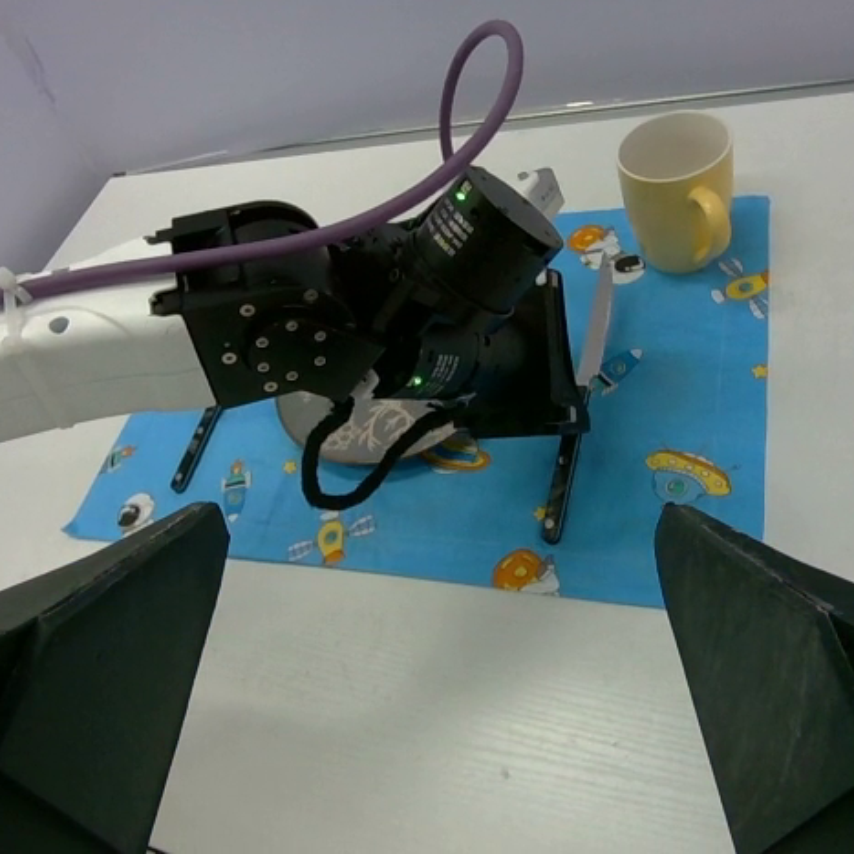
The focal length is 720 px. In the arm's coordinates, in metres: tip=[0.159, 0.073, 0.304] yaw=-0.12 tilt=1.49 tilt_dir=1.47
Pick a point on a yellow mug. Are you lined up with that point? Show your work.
Yellow mug: at (675, 185)
Going straight down, the gripper lands at: (622, 773)
Gap right in the image ≈ 0.098 m
Gap up in the image ≈ 0.342 m
Image right, in the arm's axes = (cos(yaw), sin(yaw)) = (cos(-0.12), sin(-0.12)) = (0.993, -0.120)
Image up, in the arm's axes = (-sin(yaw), cos(yaw)) = (0.120, 0.993)
Move = gap right × image right + gap up × image up = 0.098 × (0.993, -0.120) + 0.342 × (0.120, 0.993) = (0.138, 0.328) m
New position = tip + move = (0.159, 0.073) + (0.138, 0.328) = (0.297, 0.401) m
Length of the move = √(0.138² + 0.328²) = 0.356 m
Lined up (within 0.02 m)? 0.356 ≥ 0.02, so no
